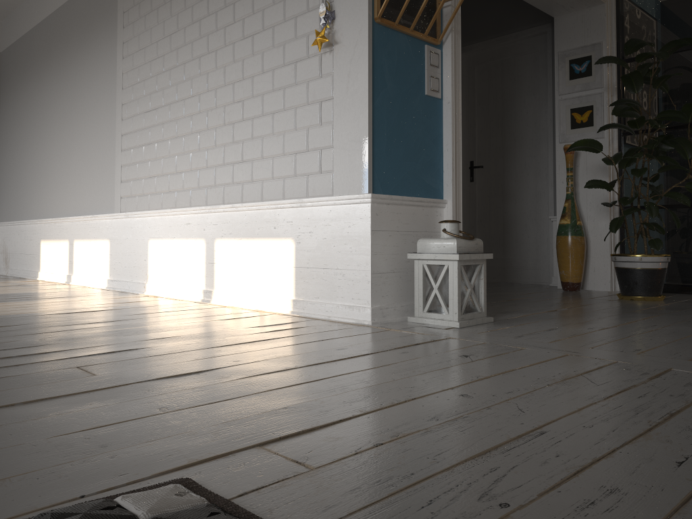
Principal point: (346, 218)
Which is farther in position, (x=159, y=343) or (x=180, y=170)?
(x=180, y=170)

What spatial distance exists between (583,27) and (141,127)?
11.5 feet

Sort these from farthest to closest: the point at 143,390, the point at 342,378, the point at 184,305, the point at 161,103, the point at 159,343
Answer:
the point at 161,103
the point at 184,305
the point at 159,343
the point at 342,378
the point at 143,390

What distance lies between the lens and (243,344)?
221 centimetres

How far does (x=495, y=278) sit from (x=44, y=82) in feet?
15.9

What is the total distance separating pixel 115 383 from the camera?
5.22 ft

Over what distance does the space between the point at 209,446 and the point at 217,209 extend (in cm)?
263

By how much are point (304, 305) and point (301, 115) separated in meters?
0.97

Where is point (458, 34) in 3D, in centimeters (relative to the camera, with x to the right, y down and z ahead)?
(61, -99, 322)

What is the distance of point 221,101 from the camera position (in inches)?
142

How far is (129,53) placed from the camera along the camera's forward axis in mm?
4546

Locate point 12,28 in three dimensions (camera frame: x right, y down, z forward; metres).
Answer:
(-3.80, -2.16, 6.81)

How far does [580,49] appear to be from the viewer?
187 inches

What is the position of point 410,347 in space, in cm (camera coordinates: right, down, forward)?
(23, 46, 213)

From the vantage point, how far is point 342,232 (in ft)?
9.42

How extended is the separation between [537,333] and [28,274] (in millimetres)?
5454

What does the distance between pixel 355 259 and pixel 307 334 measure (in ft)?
1.67

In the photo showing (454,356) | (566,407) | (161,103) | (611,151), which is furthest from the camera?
(611,151)

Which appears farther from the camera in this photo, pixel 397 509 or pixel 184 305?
pixel 184 305

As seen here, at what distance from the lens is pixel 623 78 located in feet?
13.2

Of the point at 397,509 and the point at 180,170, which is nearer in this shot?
the point at 397,509

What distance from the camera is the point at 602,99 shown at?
4.62 m

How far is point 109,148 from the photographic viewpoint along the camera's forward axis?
4.83 meters
